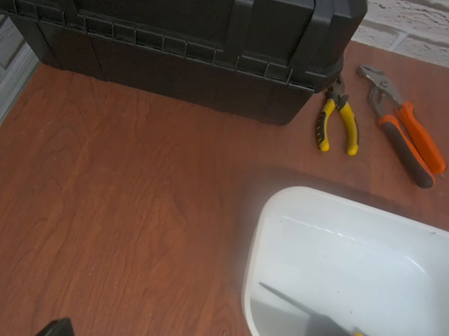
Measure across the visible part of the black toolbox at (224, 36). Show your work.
Actual span ~ 39.7 cm
Opposite edges: (23, 35), (350, 38)
Span in the image = sqrt((350 - 23)**2 + (38 - 35)**2) = 327 px
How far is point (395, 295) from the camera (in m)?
0.303
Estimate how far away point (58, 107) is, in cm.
37.8
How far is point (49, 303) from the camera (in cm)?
29.0
